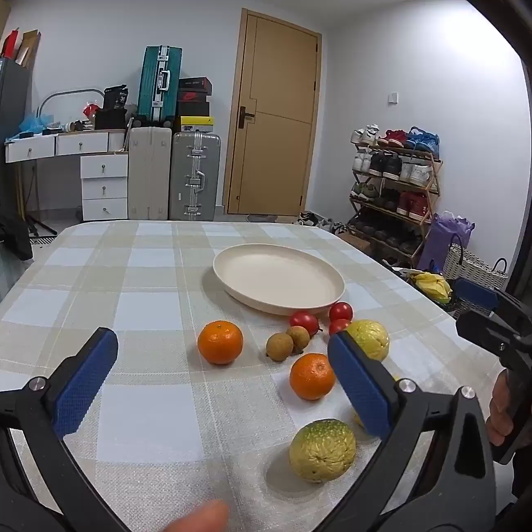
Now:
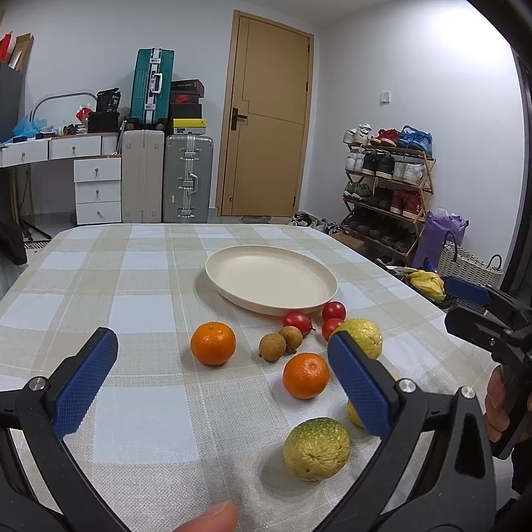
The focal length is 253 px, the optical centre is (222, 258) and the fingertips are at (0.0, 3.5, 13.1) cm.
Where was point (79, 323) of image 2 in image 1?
[84, 320]
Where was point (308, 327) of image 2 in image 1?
[315, 327]
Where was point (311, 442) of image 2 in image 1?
[318, 444]
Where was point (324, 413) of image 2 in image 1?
[330, 415]
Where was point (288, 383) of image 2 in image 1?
[295, 384]
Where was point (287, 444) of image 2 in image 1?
[293, 445]
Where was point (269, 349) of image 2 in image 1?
[277, 349]
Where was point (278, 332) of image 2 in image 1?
[285, 332]
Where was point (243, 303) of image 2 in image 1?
[251, 302]
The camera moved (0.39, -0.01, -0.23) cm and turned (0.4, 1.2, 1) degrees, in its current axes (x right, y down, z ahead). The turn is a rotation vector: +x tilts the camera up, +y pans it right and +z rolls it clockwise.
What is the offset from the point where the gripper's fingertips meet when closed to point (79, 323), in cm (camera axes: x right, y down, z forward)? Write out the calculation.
Match in image 1: (84, 320)
Lens distortion: too large to triangulate
Estimated depth ≈ 29.2 cm
Right of the camera ≈ -19.2 cm
Down from the camera ≈ 8.7 cm
From the fingertips = (right, down, depth) - fingertips = (-19.2, 8.7, 29.2) - (0.0, 3.5, 13.1) = (-19.2, 5.2, 16.1) cm
If I closed now, would that point be between the fingertips? no
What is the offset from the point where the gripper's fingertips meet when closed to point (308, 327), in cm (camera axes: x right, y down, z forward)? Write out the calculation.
Match in image 1: (315, 327)
Lens distortion: small
Without the rotation = (315, 327) rotated by (-0.4, -1.2, -1) degrees = (310, 327)
Disparity in x = 310 - 308 = 2 px, too small to triangulate
Estimated depth ≈ 31.1 cm
Right of the camera ≈ 11.3 cm
Down from the camera ≈ 9.1 cm
From the fingertips = (right, down, depth) - fingertips = (11.3, 9.1, 31.1) - (0.0, 3.5, 13.1) = (11.3, 5.6, 18.0) cm
If I closed now, would that point be between the fingertips? no
